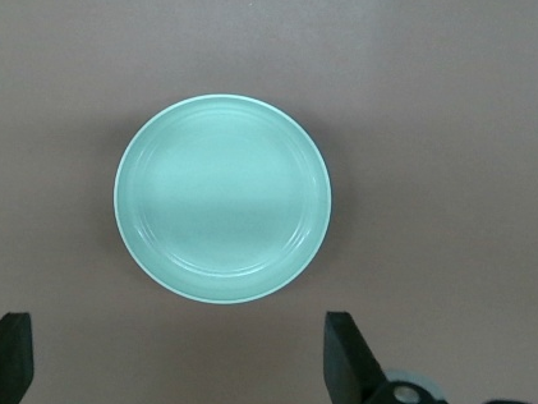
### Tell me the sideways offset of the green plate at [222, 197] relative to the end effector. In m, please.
0.021 to the right

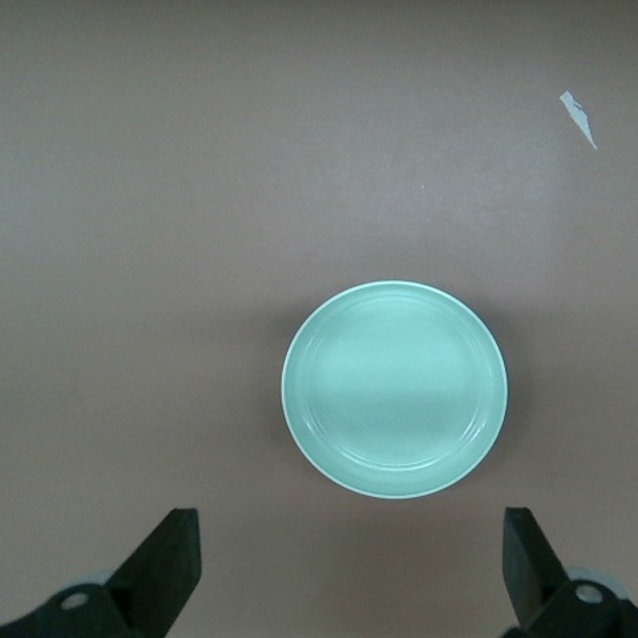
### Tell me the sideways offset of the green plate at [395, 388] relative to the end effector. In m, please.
0.019 to the right

